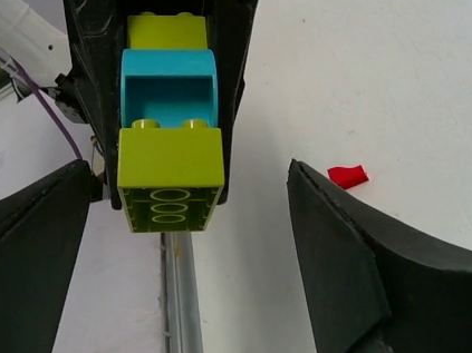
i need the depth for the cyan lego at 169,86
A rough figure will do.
15 centimetres
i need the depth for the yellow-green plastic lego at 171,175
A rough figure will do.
13 centimetres
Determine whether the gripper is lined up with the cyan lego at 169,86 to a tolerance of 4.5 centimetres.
yes
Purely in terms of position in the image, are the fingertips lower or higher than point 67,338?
higher
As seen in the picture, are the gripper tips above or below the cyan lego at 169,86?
below
